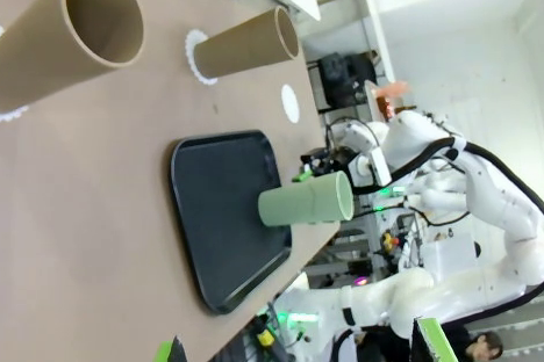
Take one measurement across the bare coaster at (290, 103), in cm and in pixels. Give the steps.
Physical size ≈ 9.4 cm
Edge pixels: (285, 84), (295, 122)
Size in the image = √((295 - 285)² + (122 - 84)²) = 39 px
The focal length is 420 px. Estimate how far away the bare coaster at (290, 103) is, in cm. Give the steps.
Distance from the camera = focal length · physical size / size in the image = 420 · 9.4 / 39 = 101.2 cm
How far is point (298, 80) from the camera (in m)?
1.121
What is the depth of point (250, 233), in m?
0.732
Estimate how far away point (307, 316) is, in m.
1.084
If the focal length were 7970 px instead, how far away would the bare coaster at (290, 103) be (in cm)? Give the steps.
Distance from the camera = focal length · physical size / size in the image = 7970 · 9.4 / 39 = 1921.0 cm
